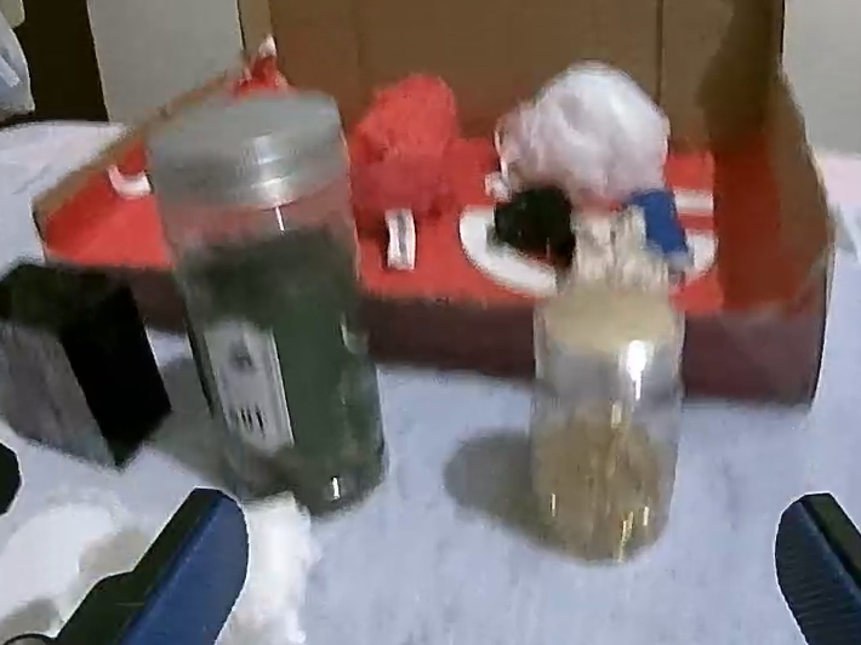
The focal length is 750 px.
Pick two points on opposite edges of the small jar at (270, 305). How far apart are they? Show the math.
True span: about 4.9 cm
Opposite edges: (188, 316), (358, 294)
Span in the image = sqrt((358 - 188)^2 + (316 - 294)^2) = 171 px
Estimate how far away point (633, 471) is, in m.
0.200
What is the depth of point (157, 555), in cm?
8.8
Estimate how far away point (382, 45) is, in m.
0.498
